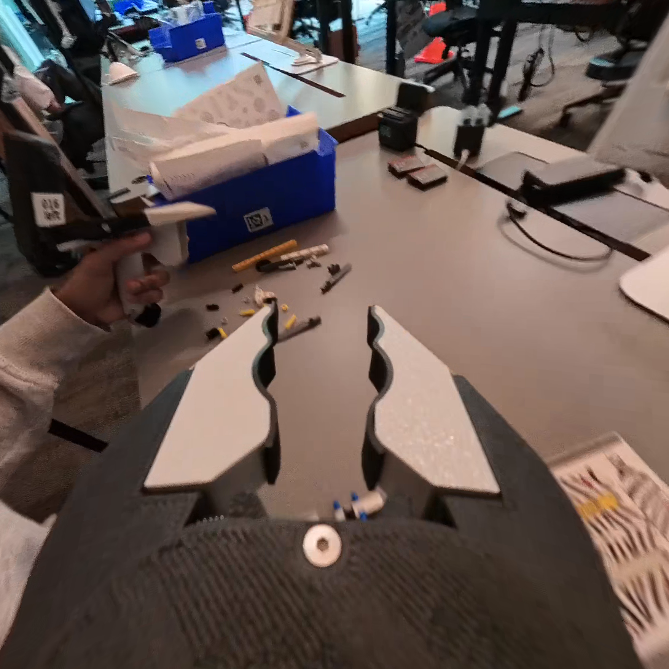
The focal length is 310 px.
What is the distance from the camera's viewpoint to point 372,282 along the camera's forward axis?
40.6 centimetres

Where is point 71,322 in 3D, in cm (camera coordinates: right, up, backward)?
(-27.4, 1.3, -30.8)

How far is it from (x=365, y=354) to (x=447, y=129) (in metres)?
0.58

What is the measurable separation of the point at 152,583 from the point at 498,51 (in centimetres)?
276.6

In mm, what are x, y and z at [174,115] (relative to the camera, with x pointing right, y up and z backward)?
(-267, 363, -496)

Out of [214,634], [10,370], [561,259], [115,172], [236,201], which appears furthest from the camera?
[115,172]

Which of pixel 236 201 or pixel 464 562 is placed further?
pixel 236 201

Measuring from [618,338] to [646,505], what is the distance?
0.16 metres

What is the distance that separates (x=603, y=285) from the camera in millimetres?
358

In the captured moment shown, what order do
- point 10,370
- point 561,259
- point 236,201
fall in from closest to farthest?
point 10,370, point 561,259, point 236,201

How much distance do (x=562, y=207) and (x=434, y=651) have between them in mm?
562

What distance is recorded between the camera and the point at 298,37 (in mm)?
4048

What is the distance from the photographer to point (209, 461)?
0.217ft

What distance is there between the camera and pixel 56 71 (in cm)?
179.7

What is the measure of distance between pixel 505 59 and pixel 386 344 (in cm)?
269.0

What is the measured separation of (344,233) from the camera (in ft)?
1.56

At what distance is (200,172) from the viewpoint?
0.40m

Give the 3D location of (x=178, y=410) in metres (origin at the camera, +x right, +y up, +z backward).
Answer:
(-0.041, -0.019, -0.078)

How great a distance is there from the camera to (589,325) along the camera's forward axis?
328 millimetres

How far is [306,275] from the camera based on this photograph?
1.407 feet

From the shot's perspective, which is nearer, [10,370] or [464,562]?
[464,562]

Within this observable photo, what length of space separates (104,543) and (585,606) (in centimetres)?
7.9

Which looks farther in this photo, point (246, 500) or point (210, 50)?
point (210, 50)
